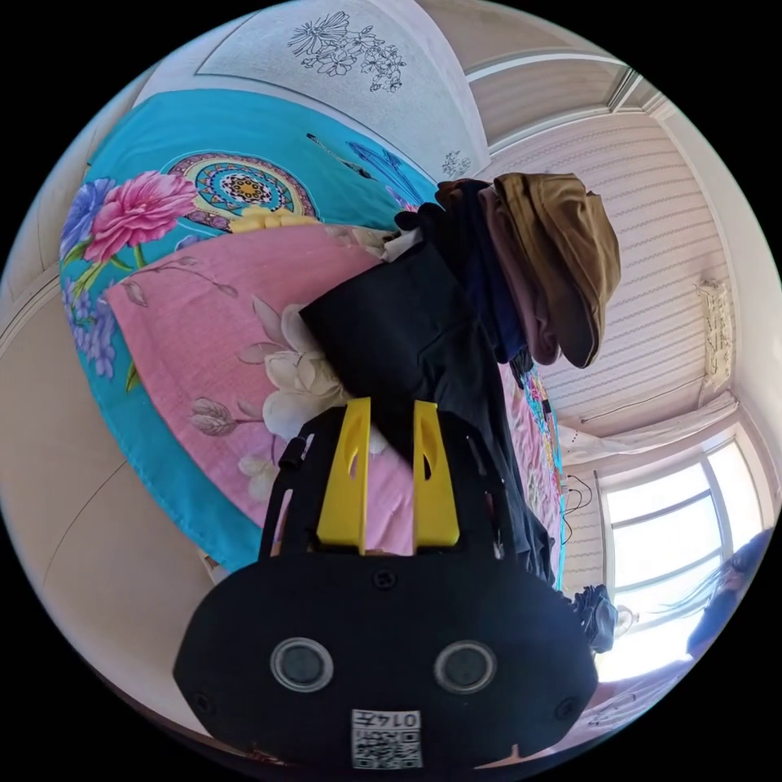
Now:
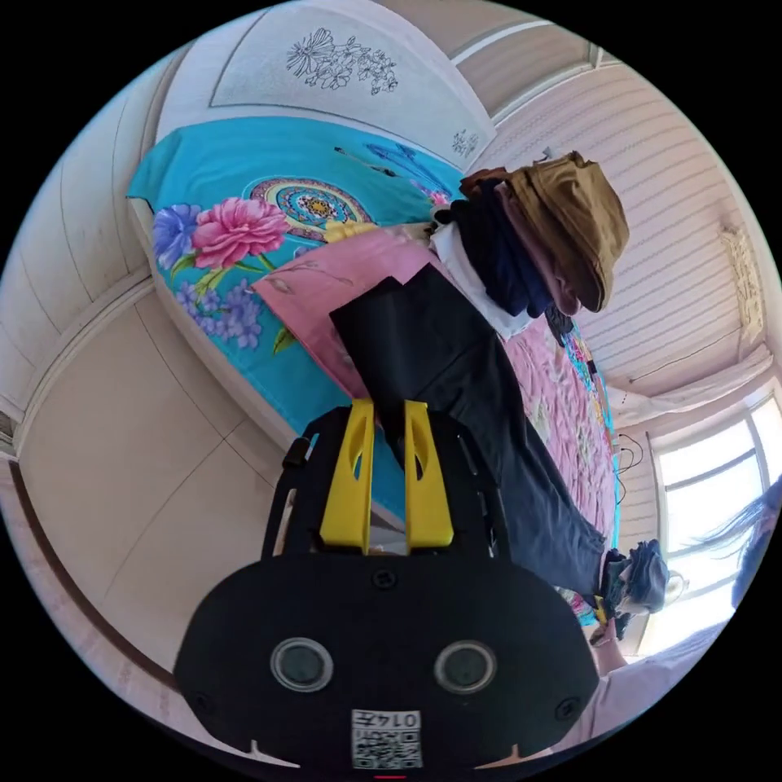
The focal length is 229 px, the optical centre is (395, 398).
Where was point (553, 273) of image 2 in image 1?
[534, 311]
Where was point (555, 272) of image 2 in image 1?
[537, 310]
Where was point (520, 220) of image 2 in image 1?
[504, 237]
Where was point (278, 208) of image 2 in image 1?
[194, 185]
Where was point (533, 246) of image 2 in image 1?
[516, 274]
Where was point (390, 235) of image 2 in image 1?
[330, 234]
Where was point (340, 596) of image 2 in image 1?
on the gripper
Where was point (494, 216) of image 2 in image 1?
[472, 227]
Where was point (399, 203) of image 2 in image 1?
[362, 204]
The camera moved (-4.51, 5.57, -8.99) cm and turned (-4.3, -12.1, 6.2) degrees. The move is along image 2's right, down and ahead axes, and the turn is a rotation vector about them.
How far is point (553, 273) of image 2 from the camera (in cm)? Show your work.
In image 1: (534, 311)
Lens distortion: too large to triangulate
Estimated depth ≈ 30.9 cm
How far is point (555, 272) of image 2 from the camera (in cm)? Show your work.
In image 1: (537, 310)
Lens distortion: too large to triangulate
Estimated depth ≈ 30.3 cm
